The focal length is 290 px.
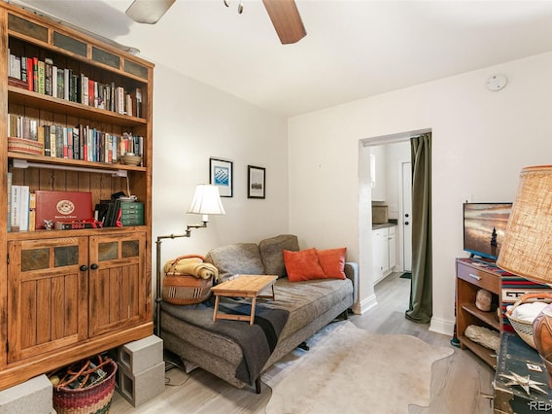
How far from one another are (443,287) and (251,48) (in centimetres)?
295

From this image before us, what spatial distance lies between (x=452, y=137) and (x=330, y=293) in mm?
2005

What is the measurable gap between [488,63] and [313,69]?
161 cm

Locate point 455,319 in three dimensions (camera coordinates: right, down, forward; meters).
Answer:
(1.75, 1.10, 2.75)

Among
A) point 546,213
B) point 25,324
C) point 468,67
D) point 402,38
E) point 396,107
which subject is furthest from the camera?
point 396,107

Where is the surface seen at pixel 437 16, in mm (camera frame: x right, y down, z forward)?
(1106, -1303, 1921)

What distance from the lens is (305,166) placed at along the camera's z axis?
3.98m

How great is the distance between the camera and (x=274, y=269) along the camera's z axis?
10.8 ft

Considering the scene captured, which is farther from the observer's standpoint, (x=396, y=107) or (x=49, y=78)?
(x=396, y=107)

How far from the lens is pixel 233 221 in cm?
333

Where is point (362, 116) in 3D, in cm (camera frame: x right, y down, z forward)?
(106, -110, 344)

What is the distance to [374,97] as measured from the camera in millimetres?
3351

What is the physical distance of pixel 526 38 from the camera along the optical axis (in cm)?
218

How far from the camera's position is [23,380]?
5.11ft

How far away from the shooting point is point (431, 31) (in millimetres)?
2102

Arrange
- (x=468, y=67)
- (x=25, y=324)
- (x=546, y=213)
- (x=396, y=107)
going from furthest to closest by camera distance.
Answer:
(x=396, y=107) > (x=468, y=67) > (x=25, y=324) > (x=546, y=213)

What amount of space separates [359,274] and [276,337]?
67.5 inches

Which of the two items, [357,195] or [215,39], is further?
[357,195]

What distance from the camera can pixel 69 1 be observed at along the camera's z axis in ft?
6.02

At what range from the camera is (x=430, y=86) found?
297 cm

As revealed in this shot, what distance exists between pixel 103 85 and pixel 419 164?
123 inches

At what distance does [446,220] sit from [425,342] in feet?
4.02
